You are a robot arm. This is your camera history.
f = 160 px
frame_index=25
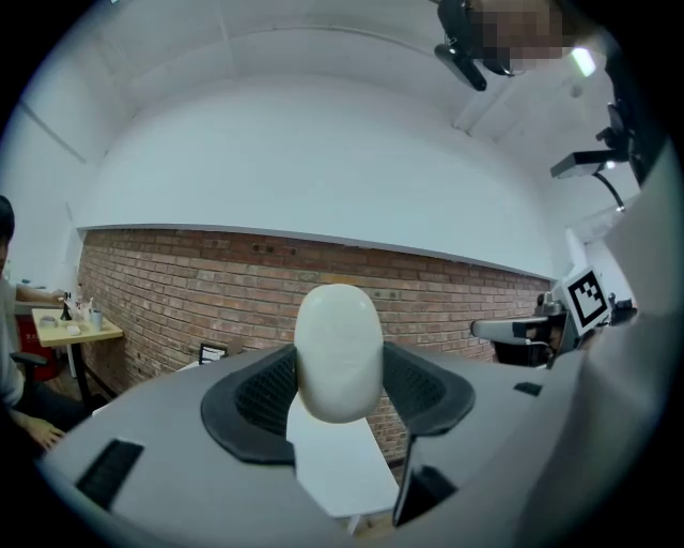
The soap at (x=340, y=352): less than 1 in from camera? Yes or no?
No
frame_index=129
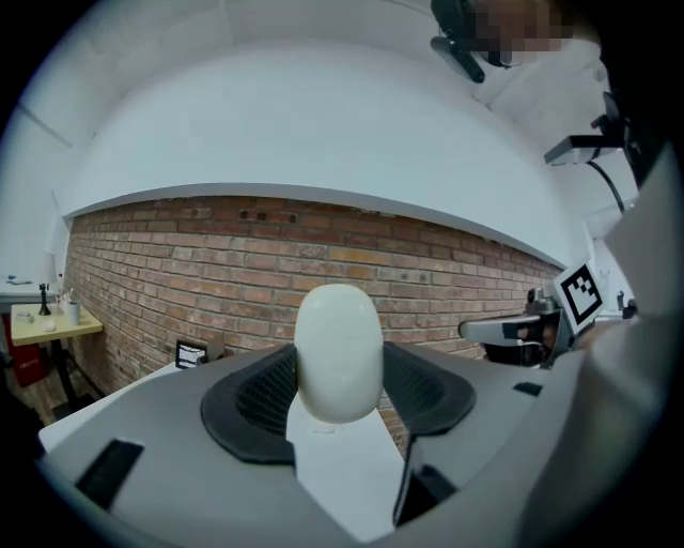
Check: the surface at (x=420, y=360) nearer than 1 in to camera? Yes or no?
No
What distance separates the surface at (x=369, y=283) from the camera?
It's about 22.8 in away.
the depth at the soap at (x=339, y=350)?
The soap at (x=339, y=350) sits about 3.5 in away.
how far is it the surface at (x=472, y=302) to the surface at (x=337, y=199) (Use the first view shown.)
Looks like 43.0 in.
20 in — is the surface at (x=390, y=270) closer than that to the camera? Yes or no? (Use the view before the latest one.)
No
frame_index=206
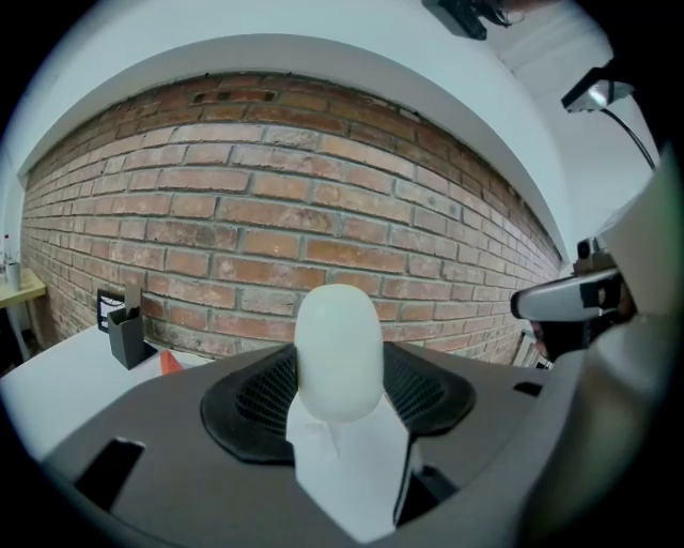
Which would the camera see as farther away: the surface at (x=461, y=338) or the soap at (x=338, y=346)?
The surface at (x=461, y=338) is farther.
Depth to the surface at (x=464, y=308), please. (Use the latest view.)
It's about 17.8 in away.
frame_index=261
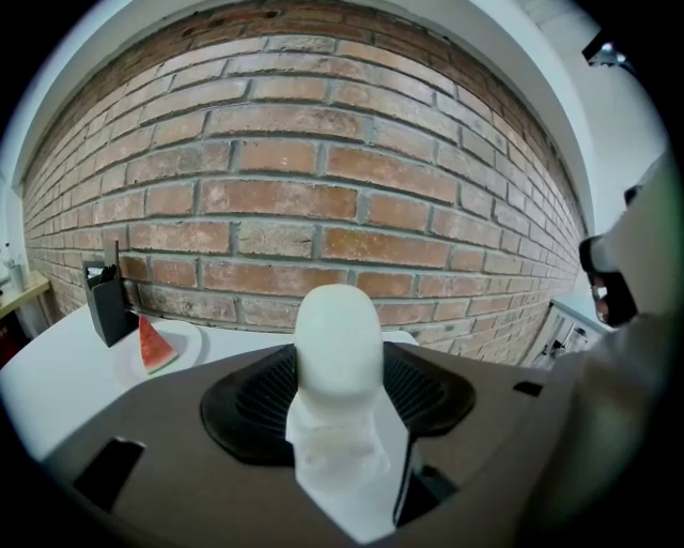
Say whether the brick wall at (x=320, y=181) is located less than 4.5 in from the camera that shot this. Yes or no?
No
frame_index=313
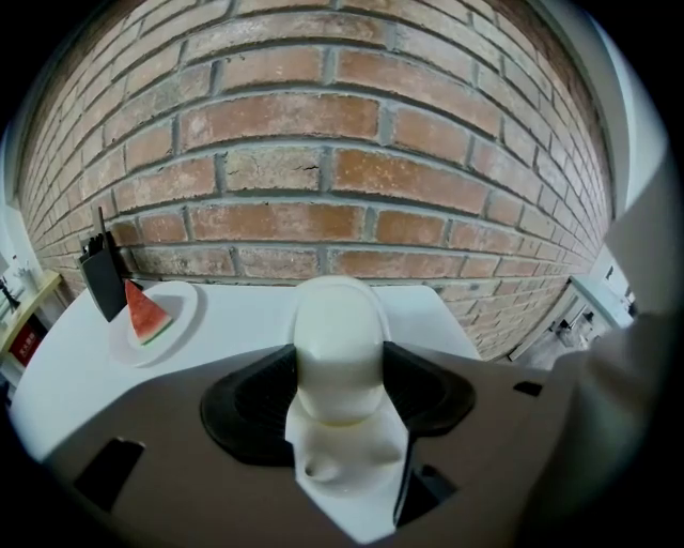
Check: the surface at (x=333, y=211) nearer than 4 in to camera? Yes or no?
No
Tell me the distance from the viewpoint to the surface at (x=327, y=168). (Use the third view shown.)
That's 11.8 in.
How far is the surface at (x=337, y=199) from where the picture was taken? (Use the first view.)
Somewhere near 27.2 in.
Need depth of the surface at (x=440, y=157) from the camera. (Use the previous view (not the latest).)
It's 8.5 in away.
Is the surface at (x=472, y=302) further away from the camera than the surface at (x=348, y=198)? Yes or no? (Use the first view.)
Yes
